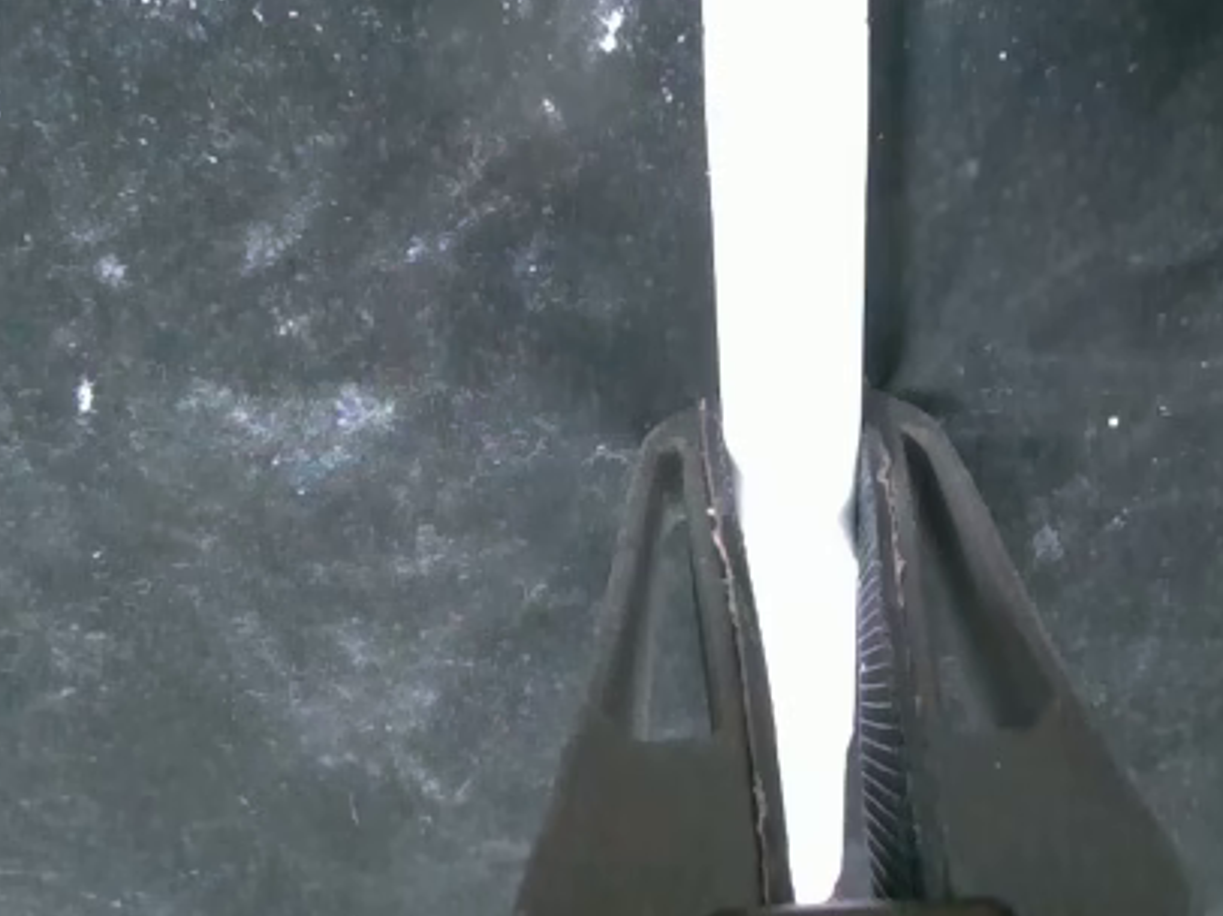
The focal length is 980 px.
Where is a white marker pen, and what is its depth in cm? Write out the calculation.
Location: (784, 173)
Edges: (724, 415), (860, 415)
Span in pixels = 860 - 724 = 136 px
Actual span: about 1.4 cm
Depth = focal length * actual span / span in pixels = 980 * 1.4 / 136 = 10.1 cm
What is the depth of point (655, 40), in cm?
9.8
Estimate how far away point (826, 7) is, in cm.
9.3
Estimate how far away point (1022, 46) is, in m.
0.098
